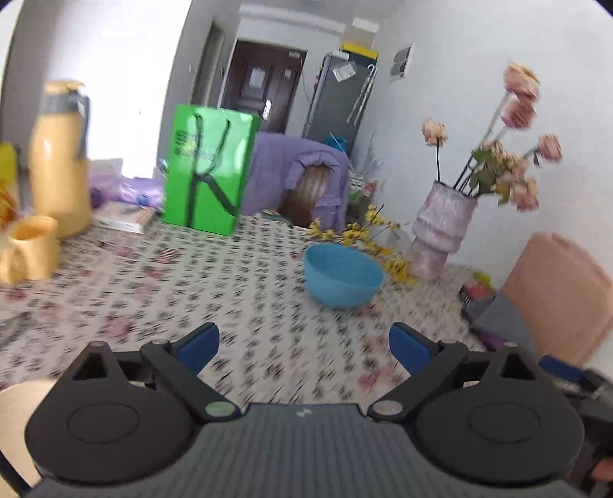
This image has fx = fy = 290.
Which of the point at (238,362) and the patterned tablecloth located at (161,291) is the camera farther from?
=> patterned tablecloth located at (161,291)
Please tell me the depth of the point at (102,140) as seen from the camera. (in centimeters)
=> 233.2
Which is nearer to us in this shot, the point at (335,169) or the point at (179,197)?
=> point at (179,197)
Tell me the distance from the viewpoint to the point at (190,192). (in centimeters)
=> 60.1
